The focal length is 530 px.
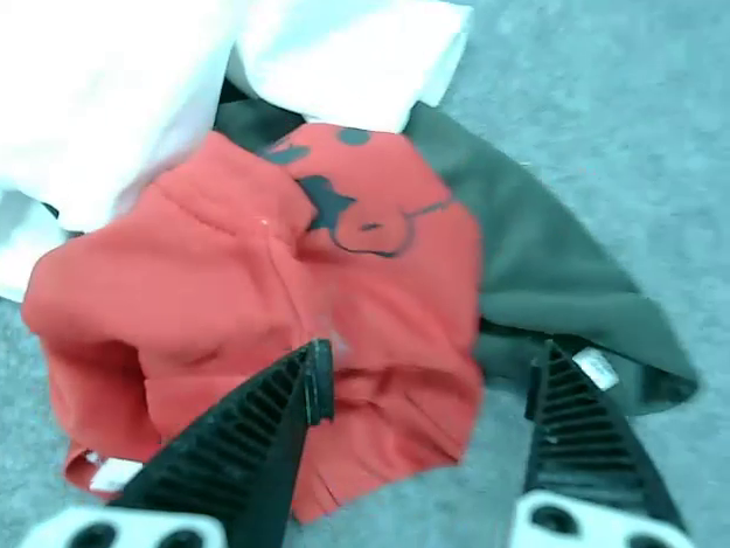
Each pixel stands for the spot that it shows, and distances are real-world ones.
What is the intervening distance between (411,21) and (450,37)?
2.0 cm

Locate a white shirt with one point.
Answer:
(168, 76)

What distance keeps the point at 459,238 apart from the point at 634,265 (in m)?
0.107

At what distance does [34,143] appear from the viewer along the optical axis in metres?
0.191

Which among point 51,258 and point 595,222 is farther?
point 595,222

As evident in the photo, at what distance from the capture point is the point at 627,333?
235mm

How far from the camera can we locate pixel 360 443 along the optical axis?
22.4 cm

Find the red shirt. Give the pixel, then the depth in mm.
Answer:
(286,277), 197 mm

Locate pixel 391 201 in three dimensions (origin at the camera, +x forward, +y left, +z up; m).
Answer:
(0.229, -0.012, 0.031)

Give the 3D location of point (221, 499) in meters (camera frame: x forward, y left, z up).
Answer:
(0.084, 0.023, -0.036)

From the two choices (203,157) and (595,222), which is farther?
(595,222)

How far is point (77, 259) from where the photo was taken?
18.1 centimetres

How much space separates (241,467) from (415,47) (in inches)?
8.34

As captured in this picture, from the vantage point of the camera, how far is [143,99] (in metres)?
0.198

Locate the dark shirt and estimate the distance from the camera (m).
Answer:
(554, 277), 0.243 m

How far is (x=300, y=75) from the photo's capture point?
9.20 inches

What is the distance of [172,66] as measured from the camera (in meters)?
0.200

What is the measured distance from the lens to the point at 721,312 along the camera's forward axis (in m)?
0.274

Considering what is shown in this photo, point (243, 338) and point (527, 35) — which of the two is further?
point (527, 35)
